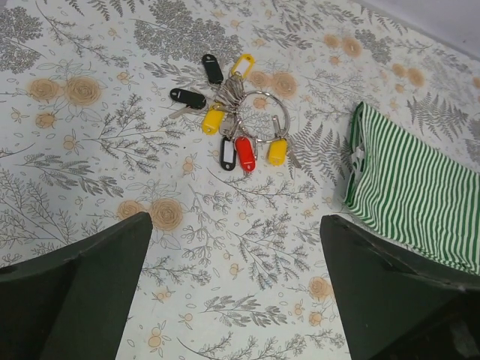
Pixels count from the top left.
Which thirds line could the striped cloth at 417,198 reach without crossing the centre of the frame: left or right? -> Right
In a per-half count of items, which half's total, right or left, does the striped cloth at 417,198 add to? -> Right
